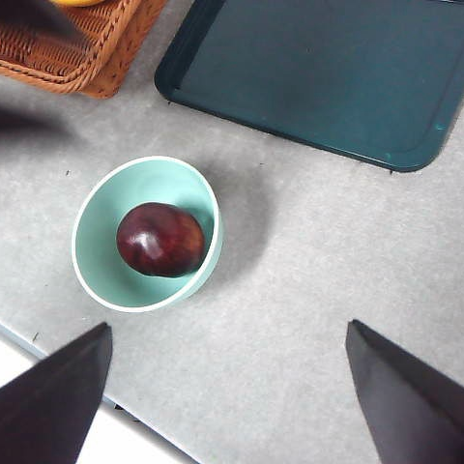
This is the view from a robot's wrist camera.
Input: What lateral offset separates the dark teal tray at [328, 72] from the gripper's fingertips?
Output: Measured sideways from the fingers, the position of the dark teal tray is 8.4 centimetres right.
Input: Which way is the bowl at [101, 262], left or right of the gripper jaws?
Output: Relative to the gripper, the bowl is on the left.
Input: Give the vertical distance between the gripper's pointing direction and the dark teal tray in the hand-mounted camera view.
Output: In the wrist camera image, the vertical offset of the dark teal tray from the gripper's pointing line is 6.3 centimetres up.
